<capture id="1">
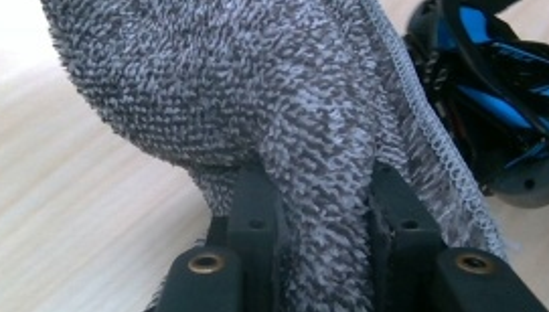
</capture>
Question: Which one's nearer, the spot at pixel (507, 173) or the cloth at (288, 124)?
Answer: the cloth at (288, 124)

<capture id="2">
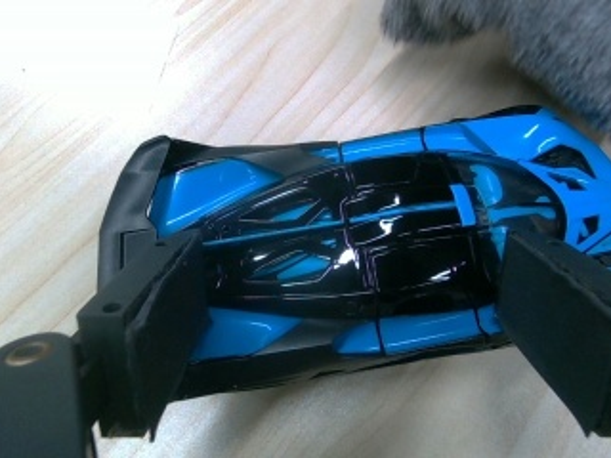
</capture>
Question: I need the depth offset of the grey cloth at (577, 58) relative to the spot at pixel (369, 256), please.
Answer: approximately 0.025 metres

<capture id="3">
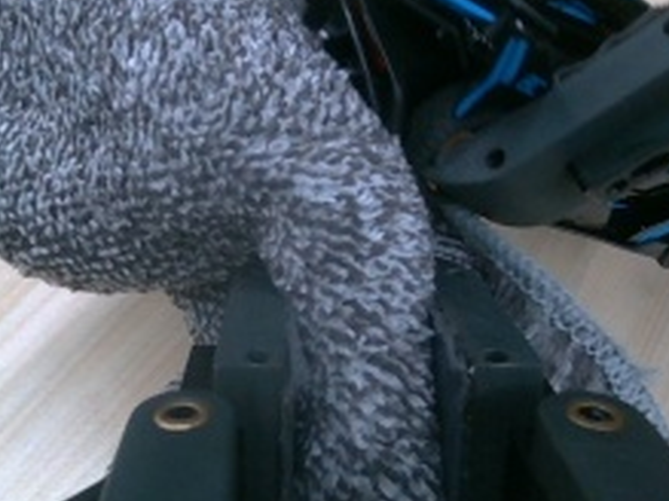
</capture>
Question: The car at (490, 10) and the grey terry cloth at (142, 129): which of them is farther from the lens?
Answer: the car

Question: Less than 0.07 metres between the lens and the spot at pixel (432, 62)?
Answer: no

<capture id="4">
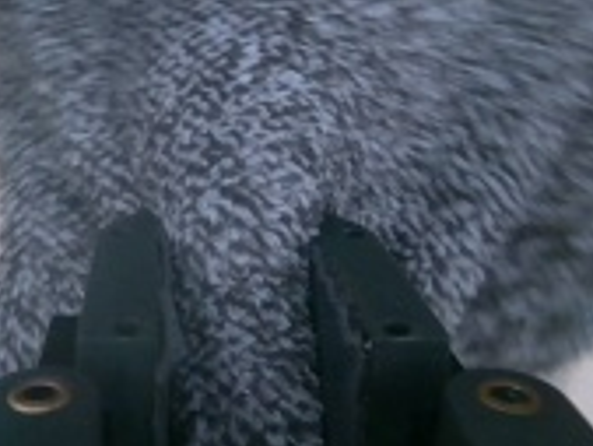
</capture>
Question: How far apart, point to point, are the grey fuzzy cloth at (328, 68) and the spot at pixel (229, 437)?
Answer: approximately 0.056 metres

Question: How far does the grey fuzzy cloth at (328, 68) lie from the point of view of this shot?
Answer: approximately 0.115 metres

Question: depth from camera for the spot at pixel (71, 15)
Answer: approximately 0.124 metres

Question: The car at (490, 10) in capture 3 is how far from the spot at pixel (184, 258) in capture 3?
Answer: approximately 0.072 metres

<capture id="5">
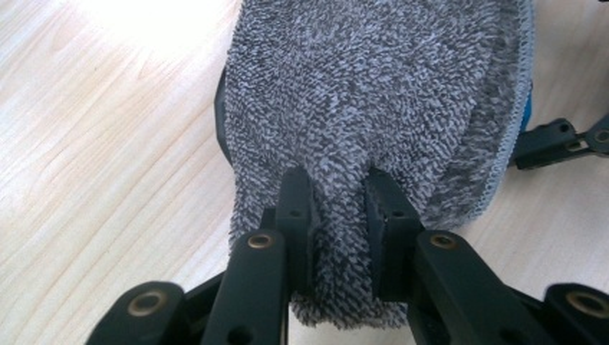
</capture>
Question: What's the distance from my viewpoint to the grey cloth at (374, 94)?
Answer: approximately 0.117 metres

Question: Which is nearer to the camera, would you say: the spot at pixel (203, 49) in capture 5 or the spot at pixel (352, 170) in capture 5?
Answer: the spot at pixel (352, 170) in capture 5

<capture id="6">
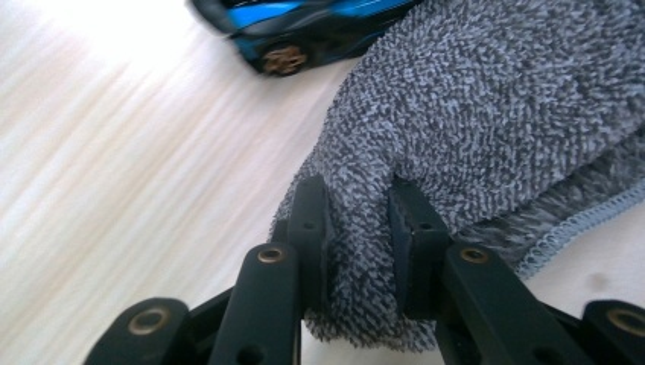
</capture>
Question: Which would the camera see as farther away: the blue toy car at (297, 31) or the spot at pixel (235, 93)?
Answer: the spot at pixel (235, 93)

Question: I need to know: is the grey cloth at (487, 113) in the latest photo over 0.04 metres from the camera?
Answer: yes

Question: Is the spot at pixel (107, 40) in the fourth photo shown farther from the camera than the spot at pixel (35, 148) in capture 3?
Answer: yes

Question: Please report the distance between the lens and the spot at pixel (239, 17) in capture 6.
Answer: approximately 0.130 metres

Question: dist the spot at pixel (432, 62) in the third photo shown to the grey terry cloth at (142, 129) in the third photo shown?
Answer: approximately 0.063 metres

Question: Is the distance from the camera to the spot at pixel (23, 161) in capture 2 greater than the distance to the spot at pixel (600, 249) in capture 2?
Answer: yes

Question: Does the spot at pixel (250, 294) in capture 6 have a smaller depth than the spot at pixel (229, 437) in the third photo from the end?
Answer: yes

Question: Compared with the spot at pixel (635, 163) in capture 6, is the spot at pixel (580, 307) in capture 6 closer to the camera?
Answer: no

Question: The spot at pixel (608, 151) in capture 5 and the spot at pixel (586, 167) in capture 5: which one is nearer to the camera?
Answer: the spot at pixel (608, 151) in capture 5

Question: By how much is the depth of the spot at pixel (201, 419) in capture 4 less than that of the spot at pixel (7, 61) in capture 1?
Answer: 0.157 metres

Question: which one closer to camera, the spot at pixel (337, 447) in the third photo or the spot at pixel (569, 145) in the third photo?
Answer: the spot at pixel (337, 447) in the third photo

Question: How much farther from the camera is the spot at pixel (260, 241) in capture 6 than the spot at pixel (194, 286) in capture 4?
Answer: 0.038 metres

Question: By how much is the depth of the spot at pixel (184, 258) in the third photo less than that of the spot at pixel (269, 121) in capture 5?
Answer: 0.027 metres

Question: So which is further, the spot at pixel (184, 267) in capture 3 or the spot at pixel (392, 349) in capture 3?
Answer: the spot at pixel (184, 267) in capture 3

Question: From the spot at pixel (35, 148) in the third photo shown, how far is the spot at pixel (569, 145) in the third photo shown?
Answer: approximately 0.077 metres

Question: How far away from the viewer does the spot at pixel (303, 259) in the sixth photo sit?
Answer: approximately 0.073 metres

